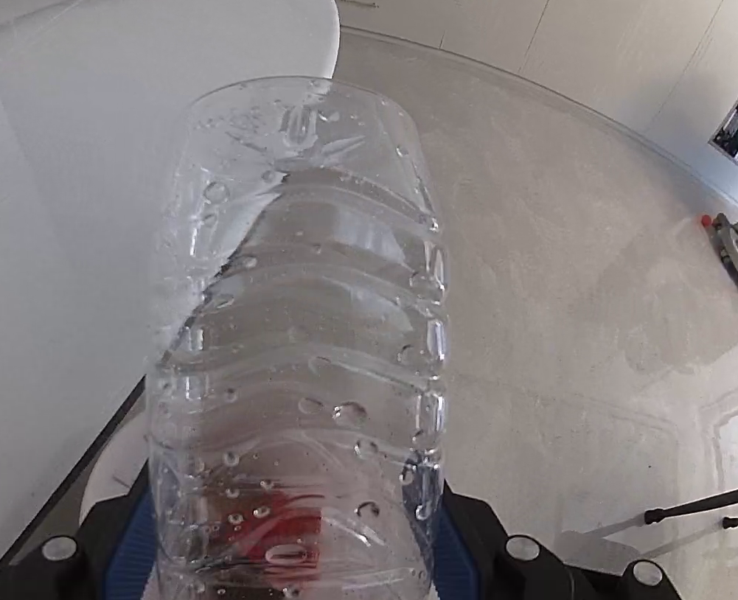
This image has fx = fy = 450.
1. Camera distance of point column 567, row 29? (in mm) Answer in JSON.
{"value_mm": 1656}
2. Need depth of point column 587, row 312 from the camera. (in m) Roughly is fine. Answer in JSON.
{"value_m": 1.24}
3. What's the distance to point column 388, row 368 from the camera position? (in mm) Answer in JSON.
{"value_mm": 94}
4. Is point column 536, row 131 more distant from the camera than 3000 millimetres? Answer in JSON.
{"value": false}
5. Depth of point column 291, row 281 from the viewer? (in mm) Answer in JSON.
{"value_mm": 93}
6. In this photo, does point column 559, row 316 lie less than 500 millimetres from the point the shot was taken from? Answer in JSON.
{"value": false}
